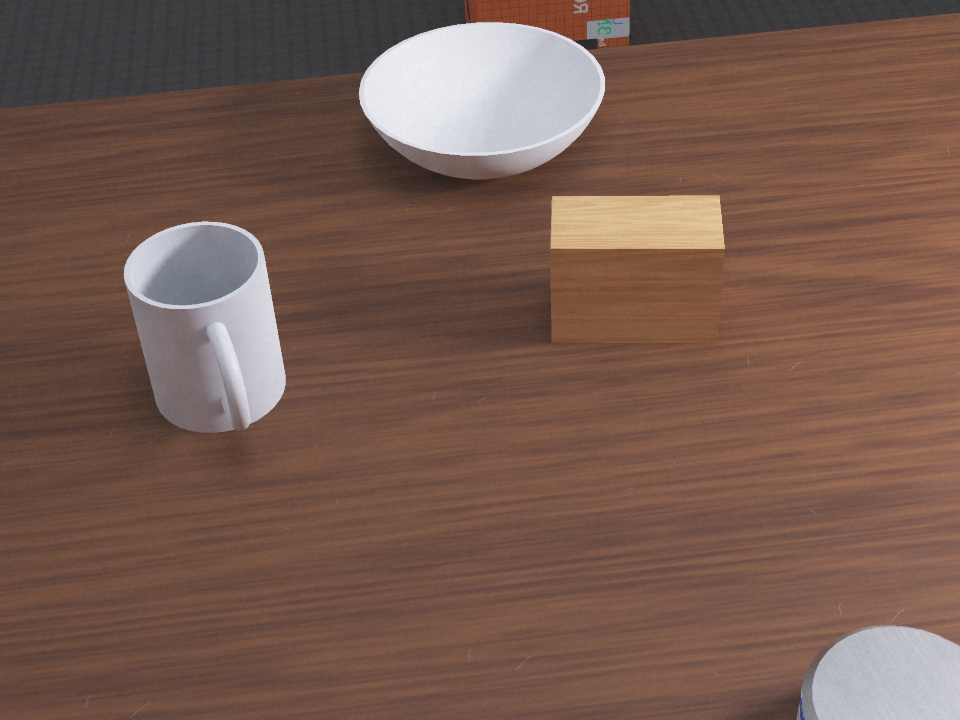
The bowl located at (482, 97) appears at a camera distance of 1043 millimetres.
Depth-wise, of the spot at pixel (177, 394) and the spot at pixel (68, 164), the nearer is the spot at pixel (177, 394).
Taking depth into account, the spot at pixel (251, 55) and the spot at pixel (718, 262) are 2038 millimetres apart.
The mug located at (207, 329) is at a depth of 774 millimetres.
The camera is separated from the block located at (636, 269) by 826 millimetres.
The distance between the lens and the spot at pixel (204, 242) is 824 millimetres.
